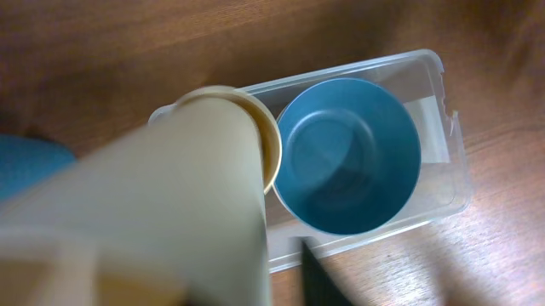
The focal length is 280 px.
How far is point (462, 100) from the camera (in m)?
0.413
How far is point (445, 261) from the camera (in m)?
0.410
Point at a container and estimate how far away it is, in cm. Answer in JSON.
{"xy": [407, 72], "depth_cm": 32.0}
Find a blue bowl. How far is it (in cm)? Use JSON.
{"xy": [347, 178], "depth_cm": 35.9}
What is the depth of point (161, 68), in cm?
36.0
